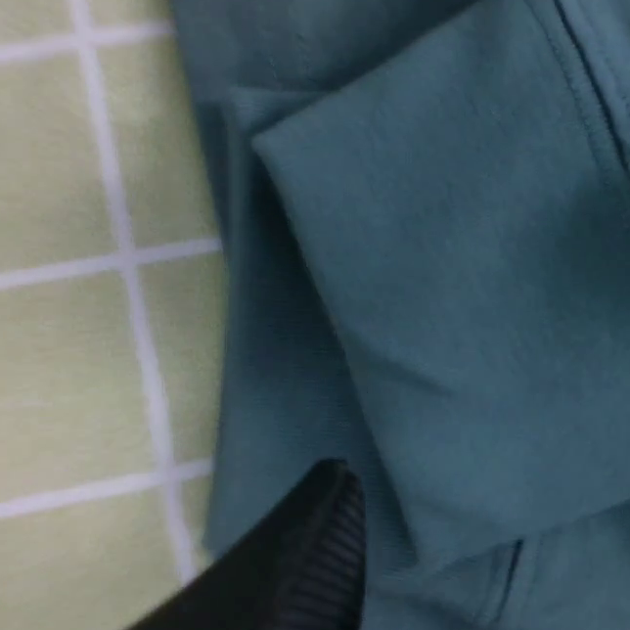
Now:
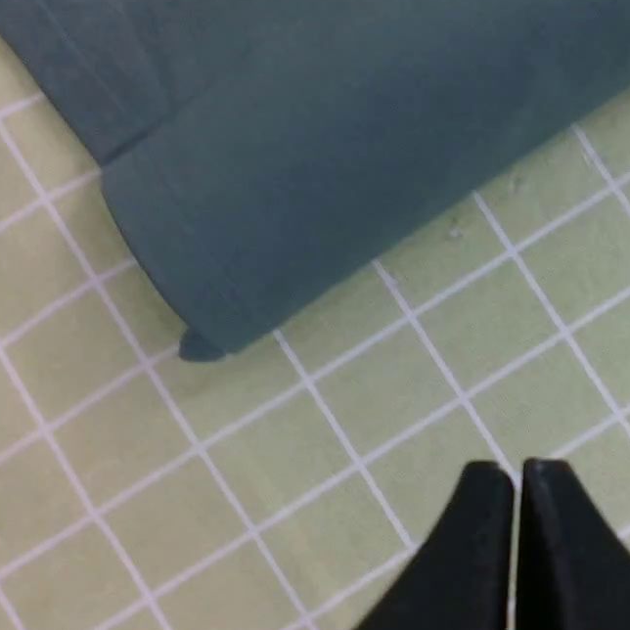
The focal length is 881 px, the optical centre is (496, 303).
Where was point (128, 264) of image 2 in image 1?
[210, 249]
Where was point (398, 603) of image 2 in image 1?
on the gripper
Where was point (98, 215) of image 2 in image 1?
[183, 120]
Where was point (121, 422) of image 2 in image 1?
[78, 563]
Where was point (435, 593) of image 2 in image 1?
on the gripper
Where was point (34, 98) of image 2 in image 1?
out of view
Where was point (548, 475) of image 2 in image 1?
on the gripper
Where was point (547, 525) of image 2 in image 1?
on the gripper
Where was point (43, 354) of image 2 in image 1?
out of view
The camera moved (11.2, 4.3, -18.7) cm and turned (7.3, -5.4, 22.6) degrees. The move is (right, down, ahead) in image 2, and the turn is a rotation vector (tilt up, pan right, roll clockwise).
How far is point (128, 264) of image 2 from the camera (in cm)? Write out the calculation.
Match in image 1: (210, 249)
Lens distortion: small
With the camera's turn undone = (210, 249) rotated by (-7.3, 5.4, -22.6) degrees = (318, 455)
Shift in y = 455 - 264 = 191 px
Pixels from centre = 455 - 303 = 152 px
Depth = (focal length × move down - pixels from centre × move ahead) / shift = (881 × 4.3 - 152 × (-18.7)) / 191 = (3788.3 - (-2842.4)) / 191 = 6630.7 / 191 = 34.7 cm
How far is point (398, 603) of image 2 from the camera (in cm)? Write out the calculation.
Match in image 1: it moves with the camera, so can't triangulate
Depth ≈ 8.0 cm
